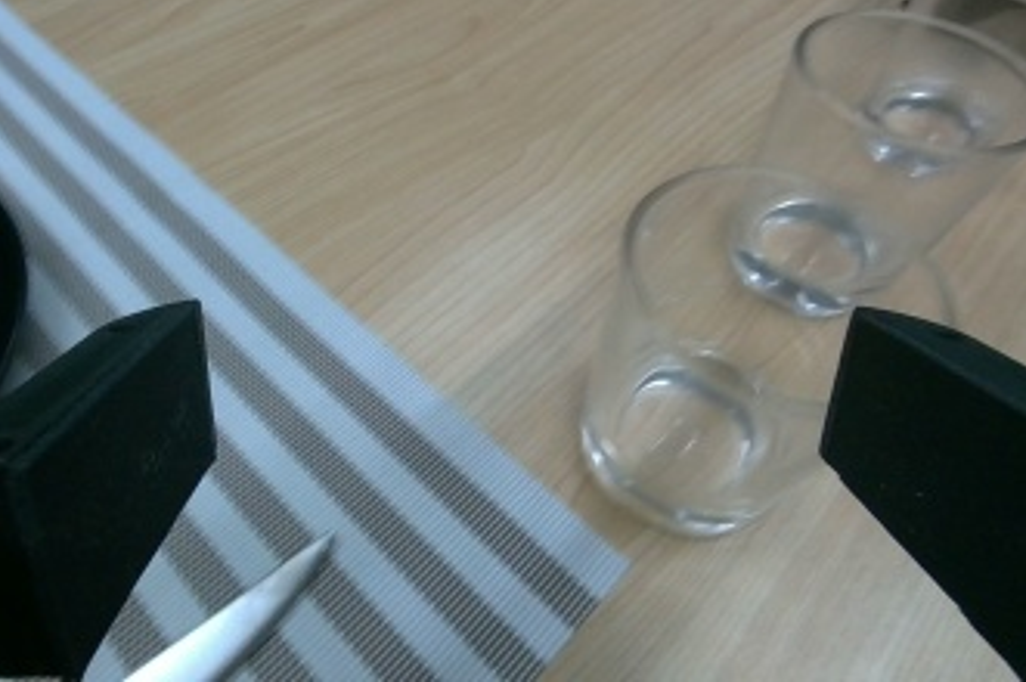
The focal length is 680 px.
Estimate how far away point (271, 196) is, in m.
0.28
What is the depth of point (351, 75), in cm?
33.9
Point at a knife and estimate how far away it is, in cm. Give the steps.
Pixel: (221, 643)
Opposite edges: (227, 604), (258, 647)
Size in pixels = √((258 − 227)² + (647 − 604)²) = 53 px
Physical size ≈ 1.4 cm
Distance = focal length × physical size ÷ size in pixels = 680 × 1.4 ÷ 53 = 18.0 cm
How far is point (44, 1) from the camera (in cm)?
37.9
